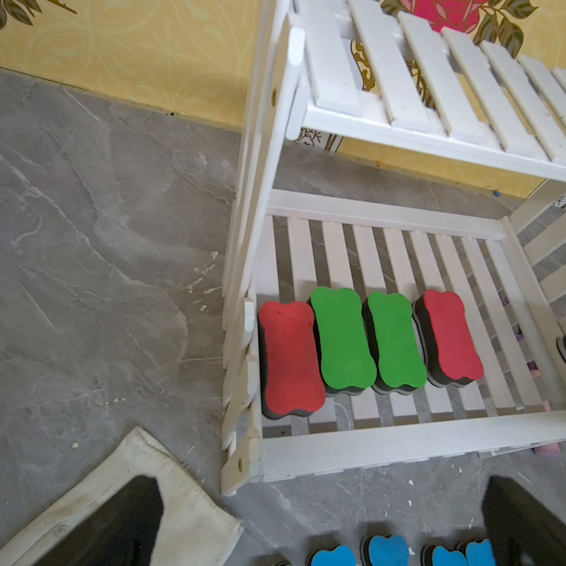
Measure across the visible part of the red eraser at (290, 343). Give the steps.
Physical span ≈ 6.8 cm
Edges: (288, 303), (295, 414)
Span in the image = sqrt((295 - 288)^2 + (414 - 303)^2) = 111 px
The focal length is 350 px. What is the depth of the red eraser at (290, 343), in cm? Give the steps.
Distance = focal length * physical span / span in the image = 350 * 6.8 / 111 = 21.4 cm
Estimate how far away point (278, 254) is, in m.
0.289
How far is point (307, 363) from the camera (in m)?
0.217
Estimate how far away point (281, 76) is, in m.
0.123
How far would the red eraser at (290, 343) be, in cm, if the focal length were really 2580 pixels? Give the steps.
Distance = focal length * physical span / span in the image = 2580 * 6.8 / 111 = 158.1 cm
